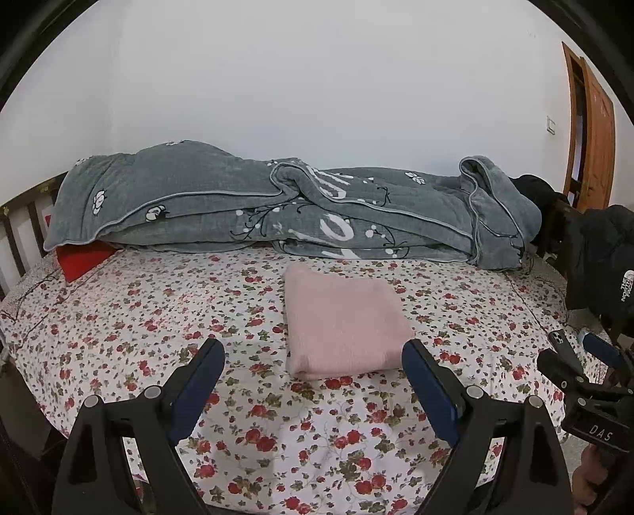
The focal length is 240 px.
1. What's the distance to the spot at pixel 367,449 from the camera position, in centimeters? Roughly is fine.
I'd say 25 cm.
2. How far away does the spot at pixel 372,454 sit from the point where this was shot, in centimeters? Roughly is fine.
Depth: 24 cm.
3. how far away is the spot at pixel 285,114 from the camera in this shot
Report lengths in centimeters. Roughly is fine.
About 77 cm.
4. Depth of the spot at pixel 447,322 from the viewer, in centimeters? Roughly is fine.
44 cm, roughly.
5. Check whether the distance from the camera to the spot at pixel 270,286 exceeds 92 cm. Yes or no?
No.
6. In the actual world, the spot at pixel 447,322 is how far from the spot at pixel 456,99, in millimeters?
933 mm or so.
